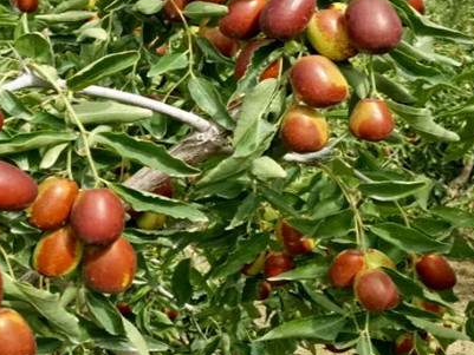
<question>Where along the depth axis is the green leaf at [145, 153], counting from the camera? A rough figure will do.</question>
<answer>57 cm</answer>
